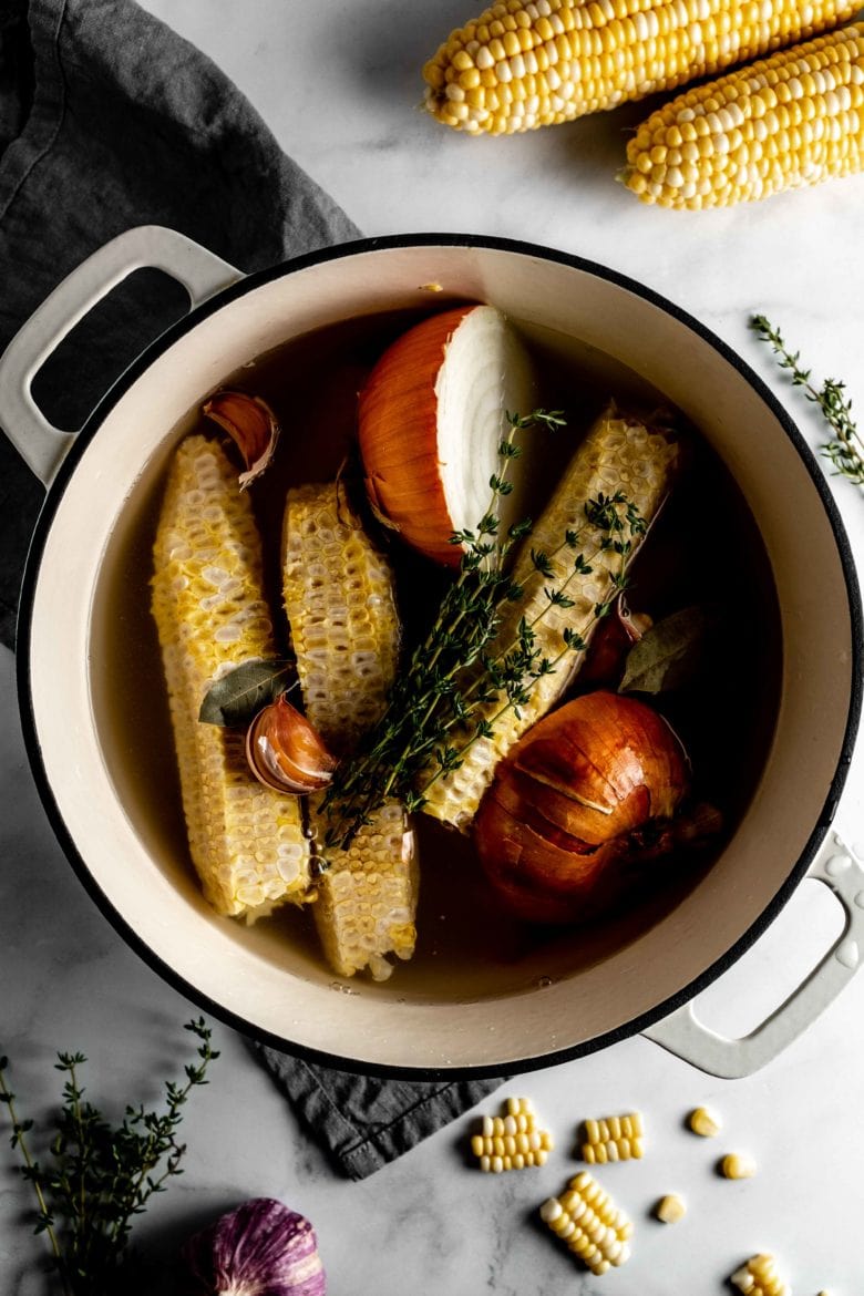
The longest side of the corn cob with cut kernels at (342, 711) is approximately 5.8 in.
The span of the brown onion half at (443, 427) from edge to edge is 2.9 in.
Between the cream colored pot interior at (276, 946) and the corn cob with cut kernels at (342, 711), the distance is 3.0 in.
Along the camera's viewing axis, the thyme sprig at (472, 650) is 19.1 in out.
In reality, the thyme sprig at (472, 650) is 1.3 in wide.
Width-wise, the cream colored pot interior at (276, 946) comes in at 9.5 in.
